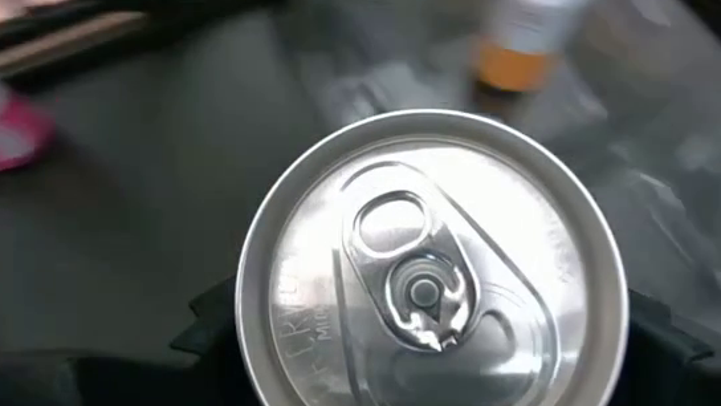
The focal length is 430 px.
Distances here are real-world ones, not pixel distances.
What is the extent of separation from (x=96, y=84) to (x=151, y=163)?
0.362 feet

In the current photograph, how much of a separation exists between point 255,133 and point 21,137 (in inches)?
7.65

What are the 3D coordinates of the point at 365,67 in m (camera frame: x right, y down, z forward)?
(0.005, -0.132, 0.416)

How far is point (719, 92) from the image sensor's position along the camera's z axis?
39.7 cm

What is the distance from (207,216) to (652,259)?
1.216 feet

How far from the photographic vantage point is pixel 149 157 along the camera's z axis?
38.8cm

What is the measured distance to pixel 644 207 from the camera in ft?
1.170

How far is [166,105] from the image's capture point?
406 millimetres

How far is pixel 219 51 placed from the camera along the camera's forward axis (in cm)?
42.7

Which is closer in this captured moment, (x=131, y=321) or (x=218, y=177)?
(x=131, y=321)

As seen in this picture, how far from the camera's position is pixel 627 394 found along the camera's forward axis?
0.073 m

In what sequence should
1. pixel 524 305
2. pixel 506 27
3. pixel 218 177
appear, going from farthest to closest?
pixel 218 177, pixel 506 27, pixel 524 305

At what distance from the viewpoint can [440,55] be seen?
419mm

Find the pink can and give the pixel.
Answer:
[434, 279]

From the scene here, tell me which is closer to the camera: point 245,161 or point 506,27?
point 506,27

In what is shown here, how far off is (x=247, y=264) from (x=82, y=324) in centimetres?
33.9

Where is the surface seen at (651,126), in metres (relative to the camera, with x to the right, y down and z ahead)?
(0.270, -0.071, 0.385)

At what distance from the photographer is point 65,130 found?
1.311ft
